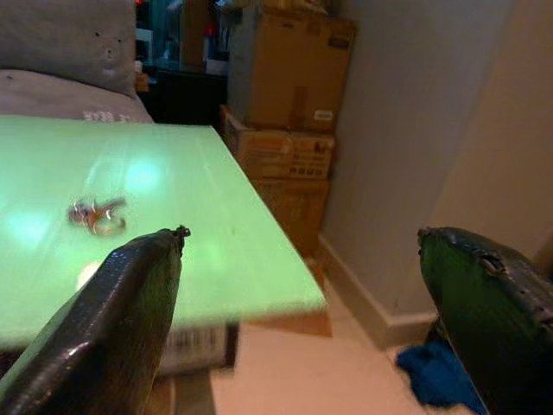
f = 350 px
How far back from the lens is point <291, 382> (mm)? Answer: I'd estimate 782 mm.
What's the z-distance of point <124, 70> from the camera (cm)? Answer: About 87.8 cm.
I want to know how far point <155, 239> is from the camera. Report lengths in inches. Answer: It's roughly 3.5 in from the lens.
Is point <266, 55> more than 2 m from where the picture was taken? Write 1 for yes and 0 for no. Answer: 0
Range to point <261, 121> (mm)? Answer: I'd say 1054 mm.
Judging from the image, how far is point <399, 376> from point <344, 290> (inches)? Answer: About 10.7 in apart.
